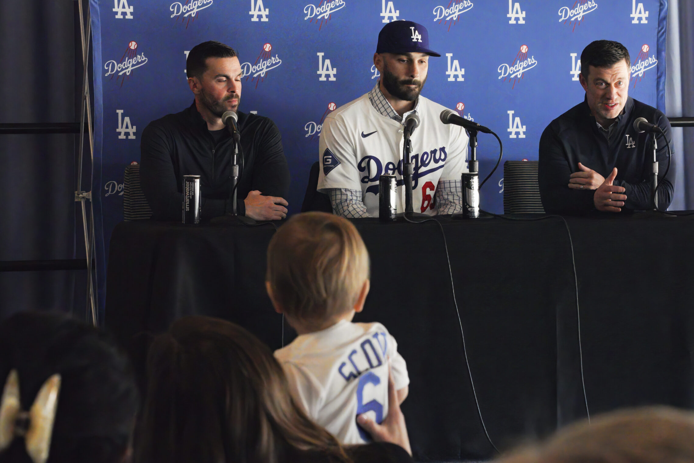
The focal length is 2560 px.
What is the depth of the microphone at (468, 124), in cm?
860.1
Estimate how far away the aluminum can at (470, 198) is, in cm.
855.9
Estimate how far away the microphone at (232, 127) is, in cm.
860.5
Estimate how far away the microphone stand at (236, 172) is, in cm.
857.6
